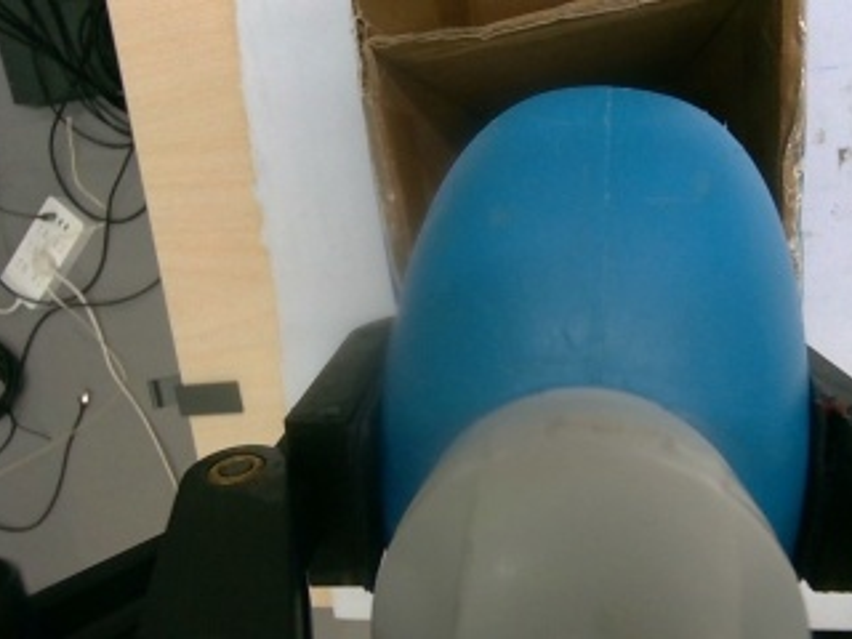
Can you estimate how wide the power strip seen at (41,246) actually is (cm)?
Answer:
11 cm
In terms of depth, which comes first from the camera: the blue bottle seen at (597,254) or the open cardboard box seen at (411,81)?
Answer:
The blue bottle
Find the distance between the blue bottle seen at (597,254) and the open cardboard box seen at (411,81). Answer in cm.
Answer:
11 cm
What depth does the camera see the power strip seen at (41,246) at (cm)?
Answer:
110 cm
